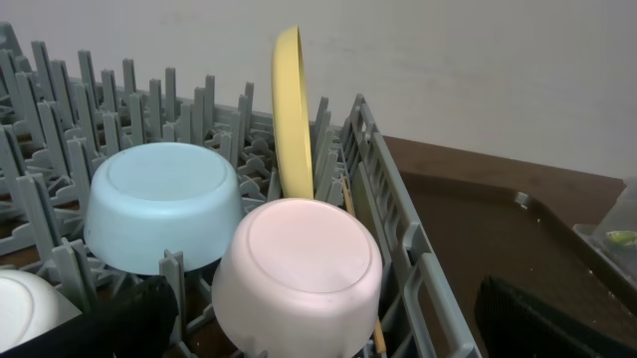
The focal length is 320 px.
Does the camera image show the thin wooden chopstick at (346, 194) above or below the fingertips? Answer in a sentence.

In the camera image, the thin wooden chopstick at (346, 194) is above the fingertips.

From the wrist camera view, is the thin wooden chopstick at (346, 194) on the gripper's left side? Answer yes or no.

no

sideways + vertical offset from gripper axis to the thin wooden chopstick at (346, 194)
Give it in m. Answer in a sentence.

Aligning the claw with the thin wooden chopstick at (346, 194) in gripper coordinates takes 0.031 m right and 0.120 m down.

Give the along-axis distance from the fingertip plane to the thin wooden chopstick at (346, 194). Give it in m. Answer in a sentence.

The axial distance from the jaws to the thin wooden chopstick at (346, 194) is 0.280 m.

